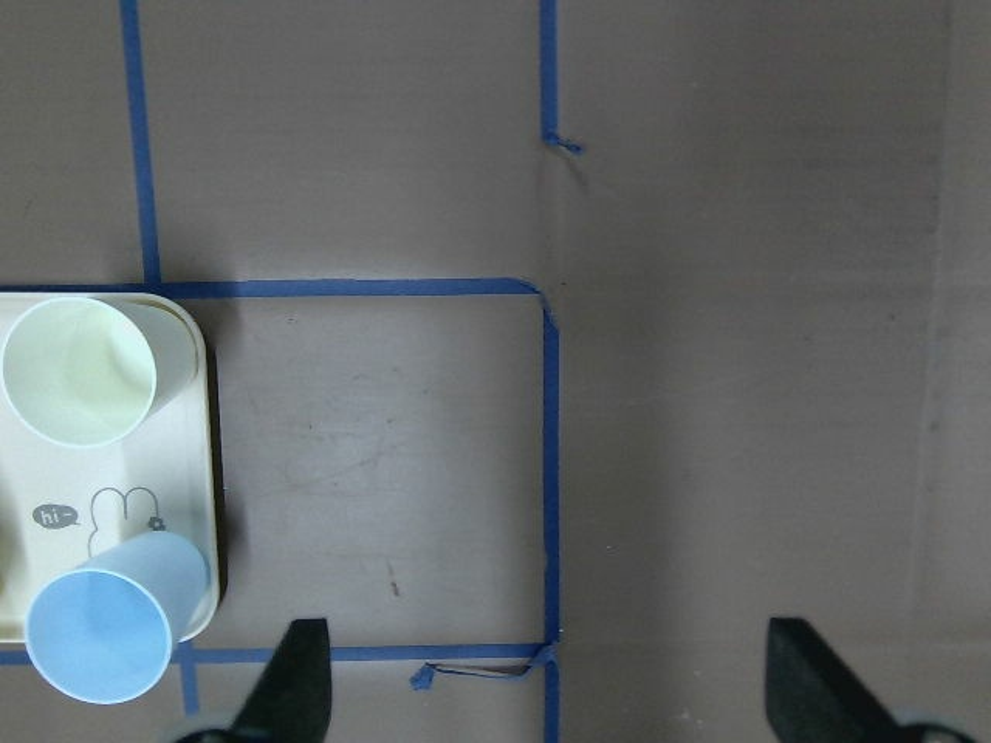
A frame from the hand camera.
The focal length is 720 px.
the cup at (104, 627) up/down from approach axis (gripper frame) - 12.3 centimetres down
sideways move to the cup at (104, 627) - 25.0 centimetres left
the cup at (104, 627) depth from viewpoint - 42.8 centimetres
